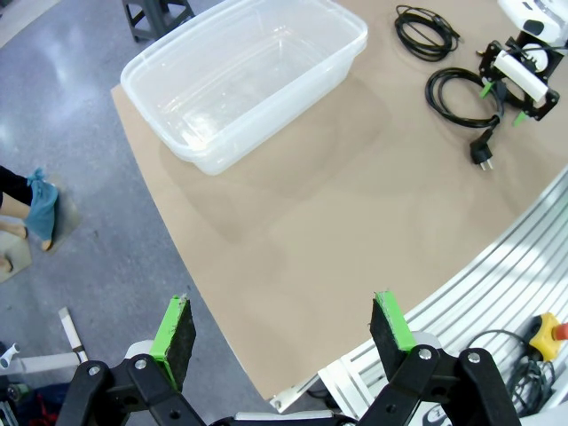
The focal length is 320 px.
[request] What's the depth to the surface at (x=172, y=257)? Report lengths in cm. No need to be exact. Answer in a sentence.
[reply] The camera is separated from the surface at (x=172, y=257) by 136 cm.
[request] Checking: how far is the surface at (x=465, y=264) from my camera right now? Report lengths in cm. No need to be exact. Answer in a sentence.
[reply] Looking through the camera, the surface at (x=465, y=264) is about 42 cm away.
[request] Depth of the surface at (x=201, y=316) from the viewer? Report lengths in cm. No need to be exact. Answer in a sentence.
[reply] Seen from the camera, the surface at (x=201, y=316) lies at a depth of 128 cm.
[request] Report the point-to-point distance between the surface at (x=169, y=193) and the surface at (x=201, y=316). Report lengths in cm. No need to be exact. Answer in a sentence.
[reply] A string stretched from the surface at (x=169, y=193) to the surface at (x=201, y=316) would measure 94 cm.
